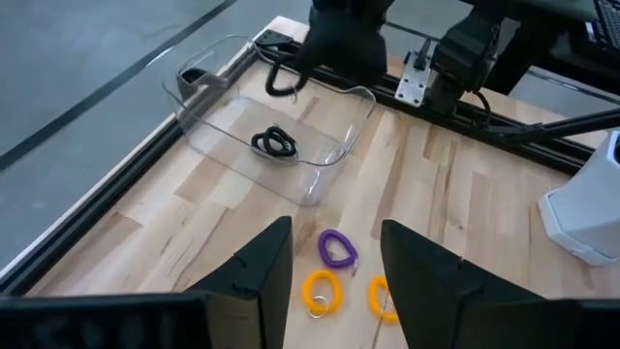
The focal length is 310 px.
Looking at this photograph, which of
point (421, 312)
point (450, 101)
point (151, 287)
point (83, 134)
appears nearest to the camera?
point (421, 312)

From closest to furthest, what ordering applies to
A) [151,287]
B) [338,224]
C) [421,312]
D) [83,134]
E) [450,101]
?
1. [421,312]
2. [151,287]
3. [338,224]
4. [450,101]
5. [83,134]

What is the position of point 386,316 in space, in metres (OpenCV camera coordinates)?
(0.086, 0.163, 0.366)

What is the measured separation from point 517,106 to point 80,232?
802 mm

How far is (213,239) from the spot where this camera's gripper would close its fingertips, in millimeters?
321

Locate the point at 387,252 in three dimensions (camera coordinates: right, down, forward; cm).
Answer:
(2.3, 2.4, 9.9)

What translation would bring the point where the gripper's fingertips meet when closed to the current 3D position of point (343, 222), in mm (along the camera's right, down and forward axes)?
(33, 44, 330)

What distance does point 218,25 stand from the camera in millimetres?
2240

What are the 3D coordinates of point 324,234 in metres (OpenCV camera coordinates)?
(0.015, 0.075, 0.418)

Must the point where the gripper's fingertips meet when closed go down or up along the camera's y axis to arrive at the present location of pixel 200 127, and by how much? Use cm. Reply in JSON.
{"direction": "up", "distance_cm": 9.9}

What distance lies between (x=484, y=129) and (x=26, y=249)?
0.698 m

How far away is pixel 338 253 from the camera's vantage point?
16.12 inches

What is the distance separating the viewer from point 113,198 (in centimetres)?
40.4

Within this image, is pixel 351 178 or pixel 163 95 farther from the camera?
pixel 163 95

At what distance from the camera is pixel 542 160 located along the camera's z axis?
56.5cm

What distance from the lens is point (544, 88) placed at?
78.7cm

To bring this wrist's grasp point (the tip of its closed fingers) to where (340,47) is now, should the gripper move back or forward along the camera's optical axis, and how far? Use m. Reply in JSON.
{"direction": "forward", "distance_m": 0.122}

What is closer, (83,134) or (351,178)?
(351,178)

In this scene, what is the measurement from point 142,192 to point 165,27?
216.0 centimetres

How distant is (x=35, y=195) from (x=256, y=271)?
1.687 meters

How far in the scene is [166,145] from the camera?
46.7 centimetres

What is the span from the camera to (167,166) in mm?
451

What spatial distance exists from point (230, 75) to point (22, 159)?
142.2cm

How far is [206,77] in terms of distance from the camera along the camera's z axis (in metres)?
0.519

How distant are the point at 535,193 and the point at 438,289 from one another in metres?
0.575

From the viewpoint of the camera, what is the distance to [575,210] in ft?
1.446

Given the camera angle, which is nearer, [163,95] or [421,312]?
[421,312]
